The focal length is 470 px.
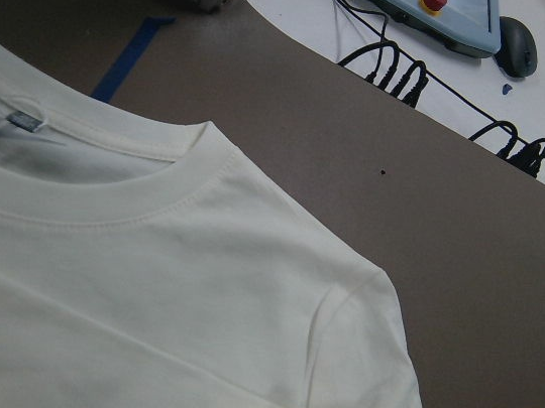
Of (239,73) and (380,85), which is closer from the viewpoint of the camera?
(239,73)

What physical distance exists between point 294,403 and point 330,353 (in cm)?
3.4

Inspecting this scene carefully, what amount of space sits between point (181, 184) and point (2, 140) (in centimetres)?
8.9

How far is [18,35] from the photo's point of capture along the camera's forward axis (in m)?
0.259

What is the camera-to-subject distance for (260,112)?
0.308 m

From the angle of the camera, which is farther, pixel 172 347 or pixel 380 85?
pixel 380 85

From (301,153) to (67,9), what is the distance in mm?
168

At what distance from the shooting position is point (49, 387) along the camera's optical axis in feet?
0.647

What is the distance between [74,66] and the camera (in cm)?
26.5

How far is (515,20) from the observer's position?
0.676 meters

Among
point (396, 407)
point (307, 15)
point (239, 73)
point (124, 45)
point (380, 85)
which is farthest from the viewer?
point (307, 15)

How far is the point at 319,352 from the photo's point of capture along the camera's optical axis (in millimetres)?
253

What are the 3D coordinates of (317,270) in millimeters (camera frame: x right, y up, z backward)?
(26, -39, -272)

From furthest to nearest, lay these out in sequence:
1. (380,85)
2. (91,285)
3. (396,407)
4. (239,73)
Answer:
1. (380,85)
2. (239,73)
3. (396,407)
4. (91,285)

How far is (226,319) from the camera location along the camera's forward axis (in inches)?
9.44

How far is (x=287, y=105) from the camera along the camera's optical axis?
320 millimetres

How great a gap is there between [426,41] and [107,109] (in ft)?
1.604

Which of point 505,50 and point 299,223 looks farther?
point 505,50

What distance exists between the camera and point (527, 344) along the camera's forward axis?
31.9 cm

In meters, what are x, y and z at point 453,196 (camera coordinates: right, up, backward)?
(0.138, 0.005, -0.352)

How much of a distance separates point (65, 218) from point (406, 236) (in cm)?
21.0

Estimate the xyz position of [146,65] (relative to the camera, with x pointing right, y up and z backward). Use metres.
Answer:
(-0.077, 0.085, -0.286)
